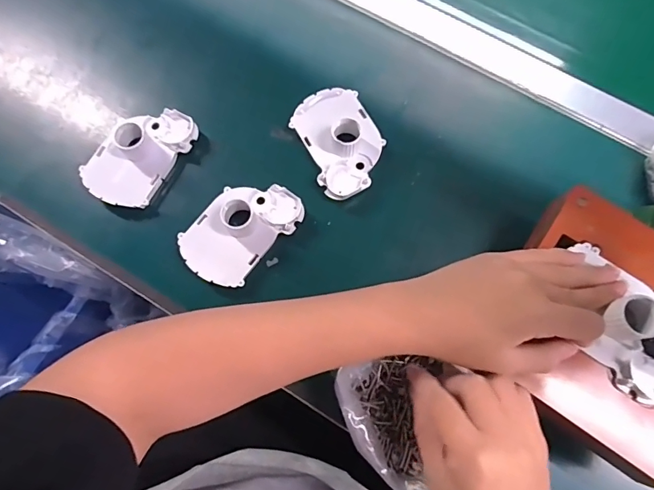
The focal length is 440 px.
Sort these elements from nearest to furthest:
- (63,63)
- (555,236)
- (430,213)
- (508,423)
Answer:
(508,423) < (555,236) < (430,213) < (63,63)

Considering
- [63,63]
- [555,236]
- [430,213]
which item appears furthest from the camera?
[63,63]

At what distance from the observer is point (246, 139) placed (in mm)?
412

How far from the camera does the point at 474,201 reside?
1.290 feet

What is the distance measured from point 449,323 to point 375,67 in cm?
27.3

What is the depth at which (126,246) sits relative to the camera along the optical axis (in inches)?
15.23

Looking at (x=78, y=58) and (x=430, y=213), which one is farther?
(x=78, y=58)

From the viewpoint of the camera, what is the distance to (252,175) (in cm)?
39.9

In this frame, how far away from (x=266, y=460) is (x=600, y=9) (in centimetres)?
73.4

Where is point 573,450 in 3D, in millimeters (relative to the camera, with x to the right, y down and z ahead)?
(200, 166, 357)

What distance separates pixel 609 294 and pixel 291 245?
240 millimetres

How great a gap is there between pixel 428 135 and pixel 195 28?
0.259 meters

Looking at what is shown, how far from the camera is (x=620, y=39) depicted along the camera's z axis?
2.004ft

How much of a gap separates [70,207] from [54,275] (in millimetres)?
61

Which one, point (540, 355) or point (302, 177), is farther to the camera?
point (302, 177)

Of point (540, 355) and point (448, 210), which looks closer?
point (540, 355)

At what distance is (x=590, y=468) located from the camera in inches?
13.84

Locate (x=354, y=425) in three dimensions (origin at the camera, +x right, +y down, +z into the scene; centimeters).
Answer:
(1.9, 12.7, 31.0)

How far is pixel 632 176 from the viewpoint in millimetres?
398

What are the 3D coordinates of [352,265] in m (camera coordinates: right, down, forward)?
(0.022, 0.018, 0.391)

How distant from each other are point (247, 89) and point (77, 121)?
163mm

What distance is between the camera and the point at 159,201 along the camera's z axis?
39.7cm

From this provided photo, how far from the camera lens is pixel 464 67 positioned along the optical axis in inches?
16.91
